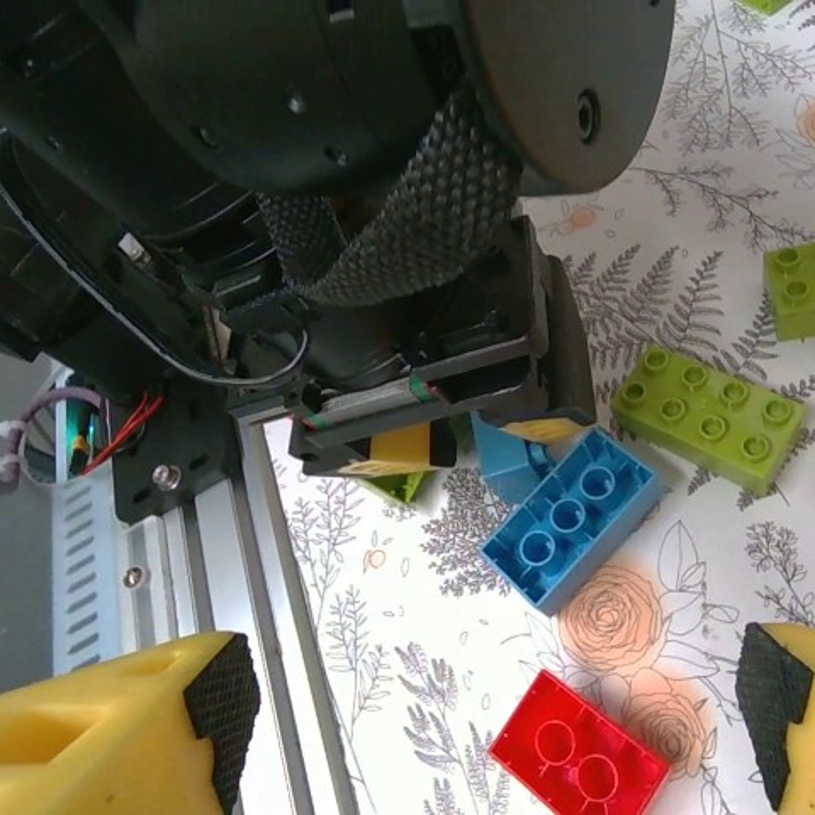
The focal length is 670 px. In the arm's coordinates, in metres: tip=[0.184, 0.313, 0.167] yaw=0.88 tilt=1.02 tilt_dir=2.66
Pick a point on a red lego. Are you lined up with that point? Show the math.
Red lego: pixel (595, 756)
Going straight down, the gripper lands at: (636, 737)
Offset right in the picture ≈ -0.013 m
Offset up in the picture ≈ -0.005 m
Picture right, in the arm's axes = (cos(yaw), sin(yaw)) = (cos(0.88), sin(0.88)) = (0.637, 0.771)
Picture up, in the arm's axes = (-sin(yaw), cos(yaw)) = (-0.771, 0.637)
Move = offset right × picture right + offset up × picture up = -0.013 × (0.637, 0.771) + (-0.005) × (-0.771, 0.637) = (-0.004, -0.013) m
New position = tip + move = (0.184, 0.313) + (-0.004, -0.013) = (0.180, 0.300) m
Length of the move = √((-0.004)² + (-0.013)²) = 0.014 m
Lined up (within 0.02 m)? 0.014 < 0.02, so yes
